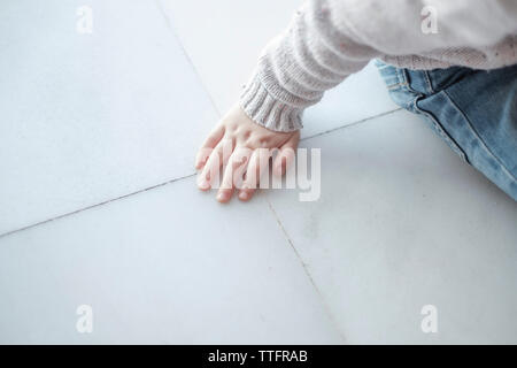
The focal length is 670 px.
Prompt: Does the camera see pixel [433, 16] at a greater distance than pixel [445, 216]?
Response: No

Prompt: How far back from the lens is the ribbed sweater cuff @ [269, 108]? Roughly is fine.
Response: 68 cm

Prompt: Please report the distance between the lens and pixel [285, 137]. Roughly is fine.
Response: 71 cm

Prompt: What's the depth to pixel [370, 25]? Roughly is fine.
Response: 53 cm

